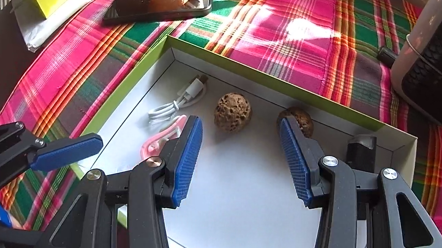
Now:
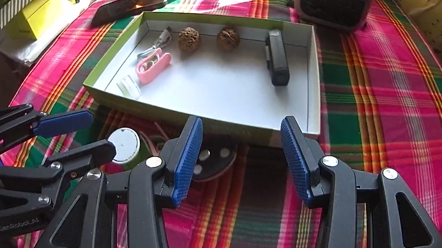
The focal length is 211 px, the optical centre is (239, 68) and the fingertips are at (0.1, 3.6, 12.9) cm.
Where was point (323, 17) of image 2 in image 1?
[423, 104]
